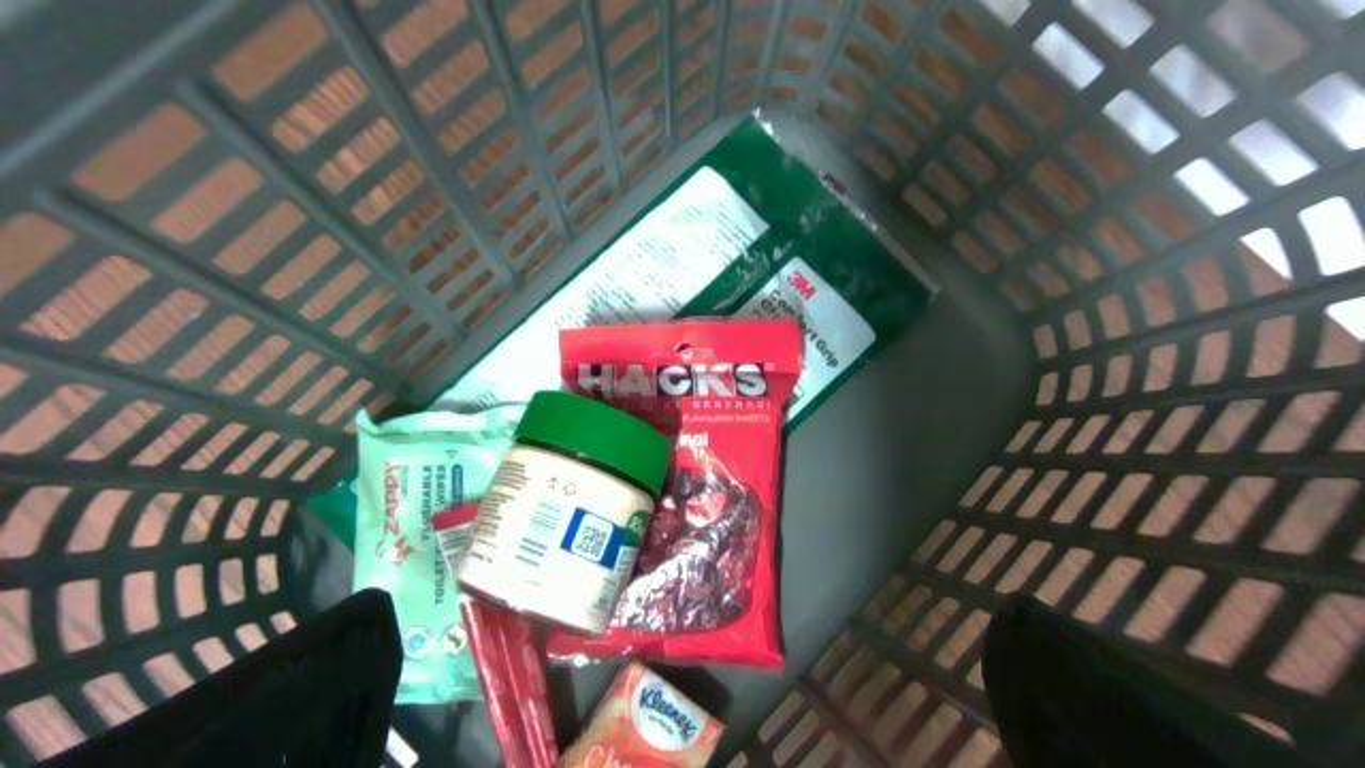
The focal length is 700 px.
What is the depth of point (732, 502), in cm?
31.4
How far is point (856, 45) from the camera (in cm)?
31.8
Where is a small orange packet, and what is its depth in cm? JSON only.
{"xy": [651, 732], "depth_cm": 30.0}
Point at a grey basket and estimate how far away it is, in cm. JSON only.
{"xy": [314, 180], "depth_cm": 19.4}
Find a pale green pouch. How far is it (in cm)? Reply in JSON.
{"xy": [434, 451], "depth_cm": 31.2}
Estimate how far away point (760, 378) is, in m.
0.327
